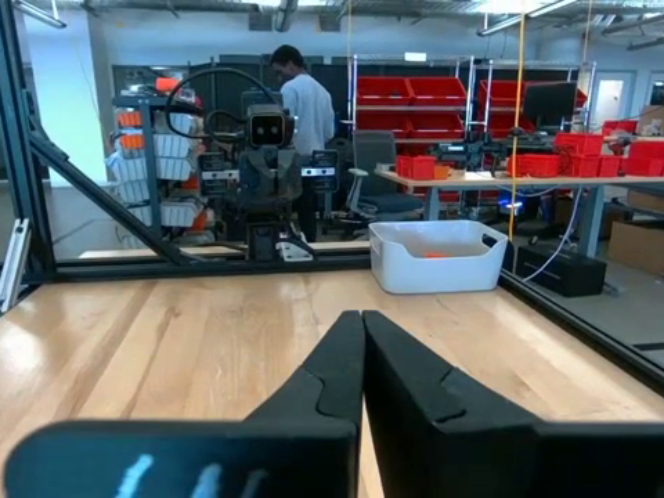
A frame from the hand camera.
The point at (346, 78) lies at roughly 430.4 centimeters from the camera.
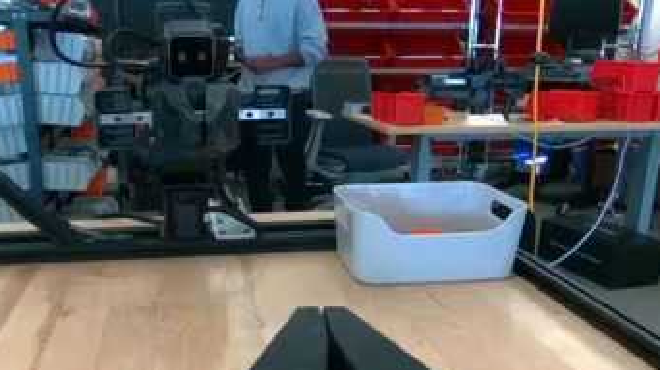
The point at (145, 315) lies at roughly 57.1 centimeters from the camera.
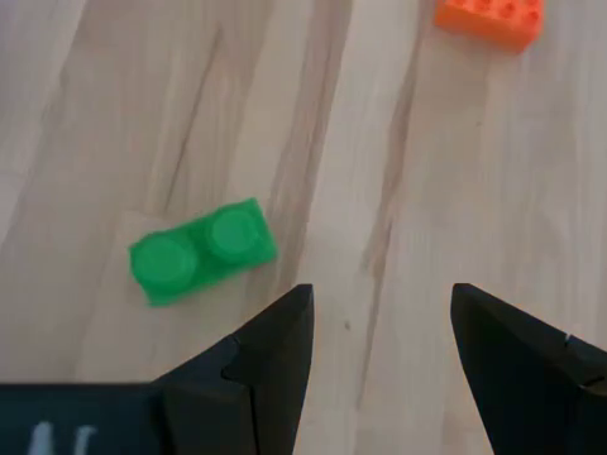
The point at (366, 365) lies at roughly 21.6 centimeters from the camera.
